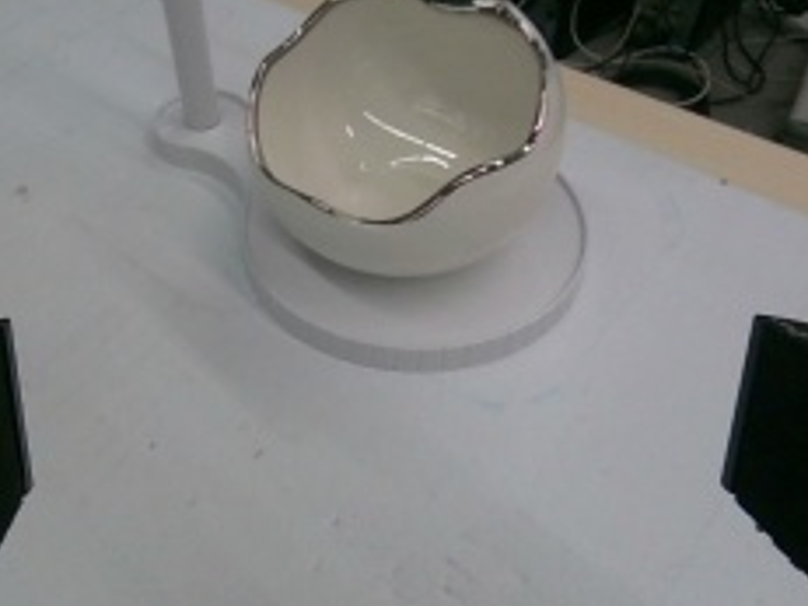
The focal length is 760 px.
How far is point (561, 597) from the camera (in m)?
0.258
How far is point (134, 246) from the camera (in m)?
0.389
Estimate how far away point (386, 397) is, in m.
0.318
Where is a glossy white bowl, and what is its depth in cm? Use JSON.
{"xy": [410, 113], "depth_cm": 35.5}
